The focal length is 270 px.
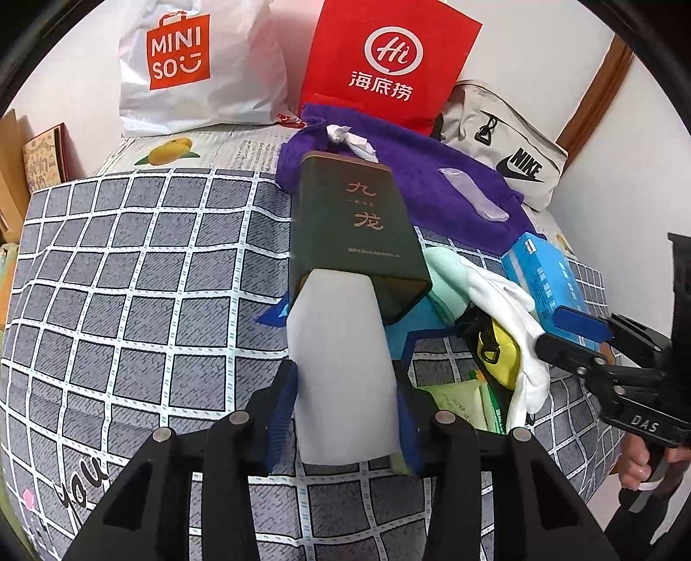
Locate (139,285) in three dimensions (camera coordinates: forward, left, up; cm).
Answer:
(15.4, 14.8, 1.0)

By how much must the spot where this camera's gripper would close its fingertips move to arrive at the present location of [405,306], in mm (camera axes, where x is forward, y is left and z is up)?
(41, -43, 31)

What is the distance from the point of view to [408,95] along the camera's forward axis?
0.311m

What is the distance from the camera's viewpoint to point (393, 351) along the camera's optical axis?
185 mm

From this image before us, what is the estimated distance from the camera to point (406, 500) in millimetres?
130

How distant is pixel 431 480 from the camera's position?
14.0cm

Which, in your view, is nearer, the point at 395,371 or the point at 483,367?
the point at 395,371

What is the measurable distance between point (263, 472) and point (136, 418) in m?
0.113

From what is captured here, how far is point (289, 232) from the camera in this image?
8.42 inches

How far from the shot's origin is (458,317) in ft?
0.675

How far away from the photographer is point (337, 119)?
325 mm

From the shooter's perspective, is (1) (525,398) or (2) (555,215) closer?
(1) (525,398)

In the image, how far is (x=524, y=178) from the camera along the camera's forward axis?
0.391m

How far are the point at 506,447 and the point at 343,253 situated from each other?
11.6cm

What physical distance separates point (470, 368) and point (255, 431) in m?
0.183

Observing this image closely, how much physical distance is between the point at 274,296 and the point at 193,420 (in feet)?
0.328

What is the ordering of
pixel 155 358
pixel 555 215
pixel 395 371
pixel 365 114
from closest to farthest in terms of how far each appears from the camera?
pixel 395 371
pixel 155 358
pixel 365 114
pixel 555 215

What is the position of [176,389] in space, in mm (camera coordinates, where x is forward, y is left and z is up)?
(130, 98, -54)

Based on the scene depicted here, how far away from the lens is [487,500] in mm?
138

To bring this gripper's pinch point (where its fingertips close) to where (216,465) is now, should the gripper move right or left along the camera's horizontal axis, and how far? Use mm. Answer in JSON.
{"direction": "left", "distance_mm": 32}

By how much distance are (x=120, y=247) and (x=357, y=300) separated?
20.2 cm

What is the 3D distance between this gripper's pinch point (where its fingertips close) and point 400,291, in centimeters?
5.8

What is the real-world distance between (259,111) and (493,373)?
1.309 feet

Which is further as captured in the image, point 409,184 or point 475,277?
point 409,184

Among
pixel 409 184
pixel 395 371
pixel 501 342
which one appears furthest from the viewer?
pixel 409 184

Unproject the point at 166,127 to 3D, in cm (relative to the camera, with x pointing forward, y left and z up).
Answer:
(24.7, 24.0, 23.7)

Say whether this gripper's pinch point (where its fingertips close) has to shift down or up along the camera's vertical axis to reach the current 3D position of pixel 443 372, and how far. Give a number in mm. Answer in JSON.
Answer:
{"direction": "down", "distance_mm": 21}
